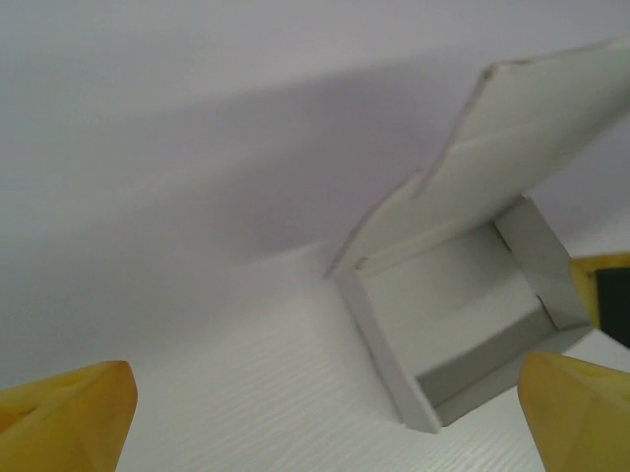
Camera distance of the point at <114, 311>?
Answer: about 0.224m
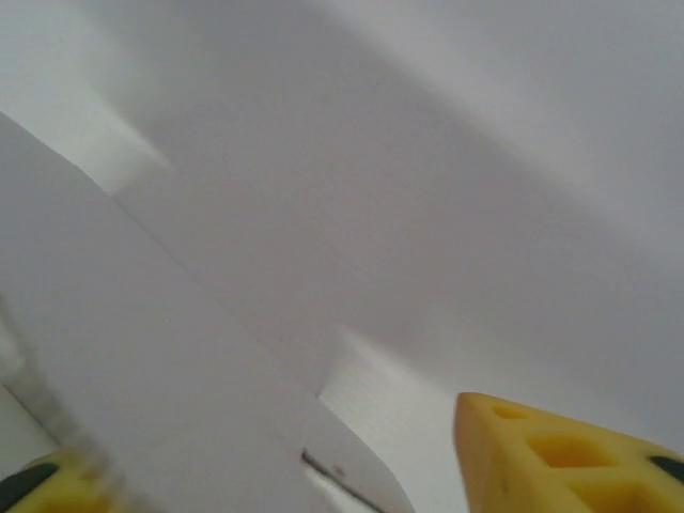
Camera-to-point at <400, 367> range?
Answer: about 0.203m
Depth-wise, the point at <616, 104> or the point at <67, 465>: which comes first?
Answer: the point at <67, 465>
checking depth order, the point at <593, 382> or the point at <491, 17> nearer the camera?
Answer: the point at <593, 382>
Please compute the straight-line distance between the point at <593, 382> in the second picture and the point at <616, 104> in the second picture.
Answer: about 0.151m
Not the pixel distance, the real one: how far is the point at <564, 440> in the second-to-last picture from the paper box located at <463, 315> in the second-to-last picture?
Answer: about 0.219m
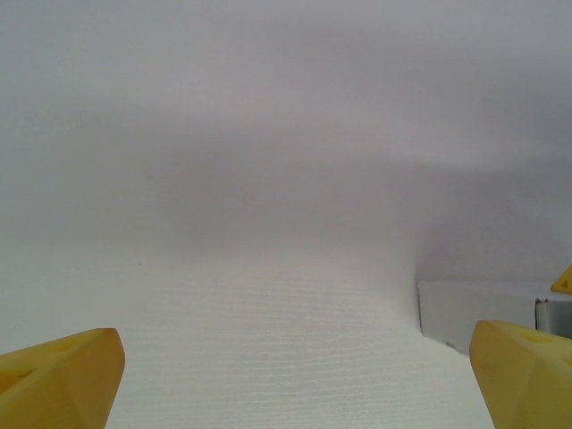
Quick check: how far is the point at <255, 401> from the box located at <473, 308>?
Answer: about 0.146m
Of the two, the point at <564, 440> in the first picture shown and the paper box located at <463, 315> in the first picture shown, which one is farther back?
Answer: the paper box located at <463, 315> in the first picture shown
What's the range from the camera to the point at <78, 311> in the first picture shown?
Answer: about 0.219m
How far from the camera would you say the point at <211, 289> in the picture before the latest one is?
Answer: about 0.208m
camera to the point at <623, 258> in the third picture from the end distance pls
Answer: about 0.177m
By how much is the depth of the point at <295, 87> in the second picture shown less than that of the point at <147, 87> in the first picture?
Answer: 0.057m
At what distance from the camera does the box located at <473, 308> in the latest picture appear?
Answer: about 0.202m
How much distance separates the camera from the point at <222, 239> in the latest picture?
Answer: about 0.246m
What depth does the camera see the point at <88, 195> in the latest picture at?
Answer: about 0.234m
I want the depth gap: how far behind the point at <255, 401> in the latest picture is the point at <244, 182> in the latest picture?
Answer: about 0.038m
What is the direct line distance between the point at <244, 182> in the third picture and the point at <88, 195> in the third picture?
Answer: about 0.107m
